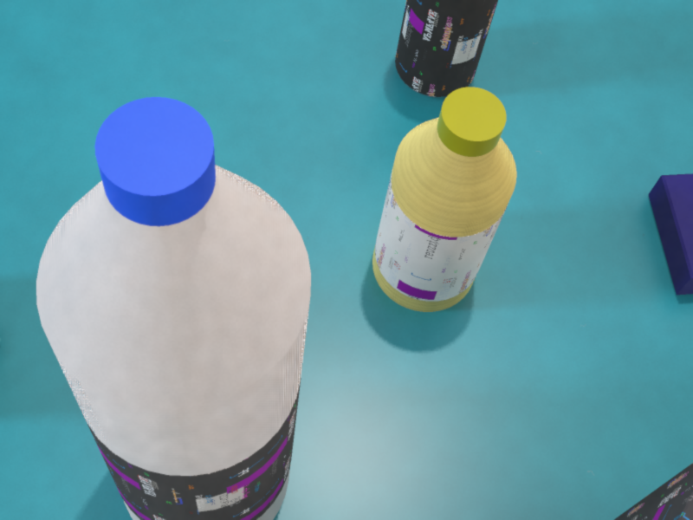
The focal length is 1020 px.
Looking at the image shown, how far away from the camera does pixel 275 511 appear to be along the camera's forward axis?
0.522m

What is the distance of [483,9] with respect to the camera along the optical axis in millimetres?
586

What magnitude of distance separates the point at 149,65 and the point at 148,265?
0.399 metres

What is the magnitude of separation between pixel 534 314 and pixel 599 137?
0.447 feet

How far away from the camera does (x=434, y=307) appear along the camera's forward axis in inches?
23.00

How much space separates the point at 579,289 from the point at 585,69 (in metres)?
0.164

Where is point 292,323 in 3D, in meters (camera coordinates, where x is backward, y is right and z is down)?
(-0.322, -0.017, 0.020)

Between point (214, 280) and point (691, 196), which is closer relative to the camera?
point (214, 280)

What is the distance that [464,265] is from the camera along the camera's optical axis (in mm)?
542

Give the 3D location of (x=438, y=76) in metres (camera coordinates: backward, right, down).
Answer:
(-0.635, 0.057, -0.114)

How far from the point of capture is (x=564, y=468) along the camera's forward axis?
554 mm

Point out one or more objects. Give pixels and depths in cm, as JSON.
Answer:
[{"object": "bottle", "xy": [444, 203], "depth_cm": 49.0}]

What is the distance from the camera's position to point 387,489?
0.541 metres

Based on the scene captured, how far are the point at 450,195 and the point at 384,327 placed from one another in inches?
4.80

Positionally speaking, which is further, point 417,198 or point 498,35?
point 498,35

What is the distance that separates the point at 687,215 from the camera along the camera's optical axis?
60.3 centimetres

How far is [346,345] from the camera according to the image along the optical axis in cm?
57.6

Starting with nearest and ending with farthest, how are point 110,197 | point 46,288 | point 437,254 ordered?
point 110,197, point 46,288, point 437,254
